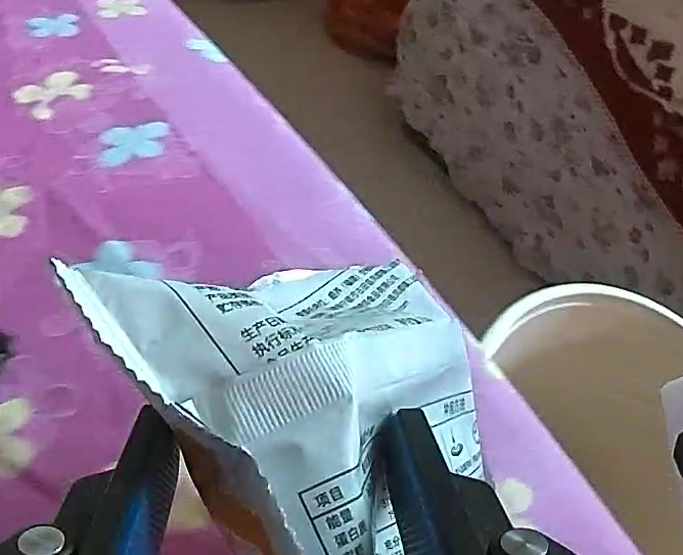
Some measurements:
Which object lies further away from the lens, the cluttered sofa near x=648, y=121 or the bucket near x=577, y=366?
I'd go with the cluttered sofa.
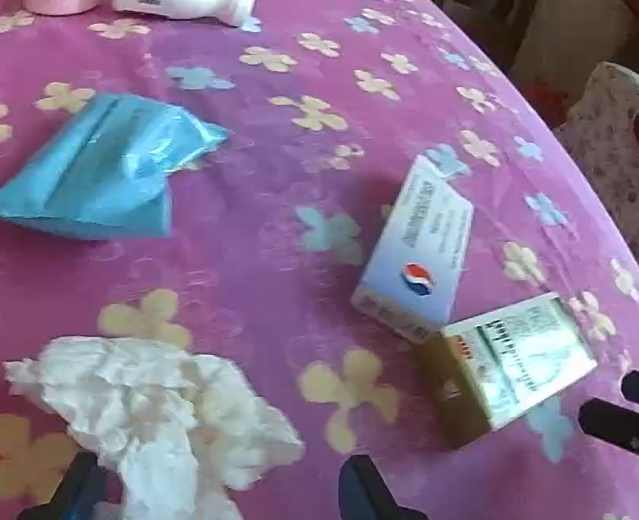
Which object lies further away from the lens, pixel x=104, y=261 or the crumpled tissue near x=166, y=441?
I'd go with pixel x=104, y=261.
